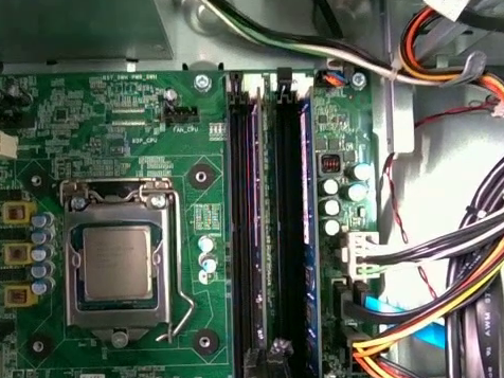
Is the CPU socket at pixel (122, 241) more than 30 mm in width?
Yep.
What is the camera-frame offset (left/right, up/down, forward/back) of the CPU socket at pixel (122, 241) relative to the green board at pixel (99, 125)?
Right 13 mm / down 53 mm / back 7 mm.
